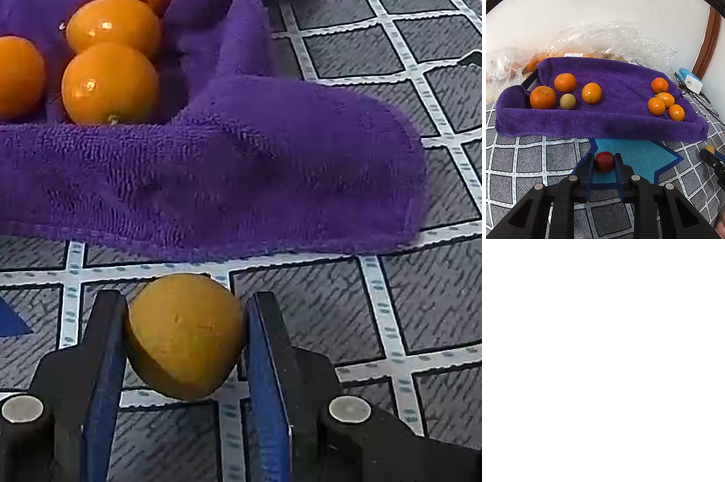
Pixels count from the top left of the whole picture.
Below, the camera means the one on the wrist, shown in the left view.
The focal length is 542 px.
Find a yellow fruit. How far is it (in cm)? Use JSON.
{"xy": [185, 334], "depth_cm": 10.7}
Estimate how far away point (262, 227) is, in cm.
14.7
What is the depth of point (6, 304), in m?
0.149
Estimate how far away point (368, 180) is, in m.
0.141
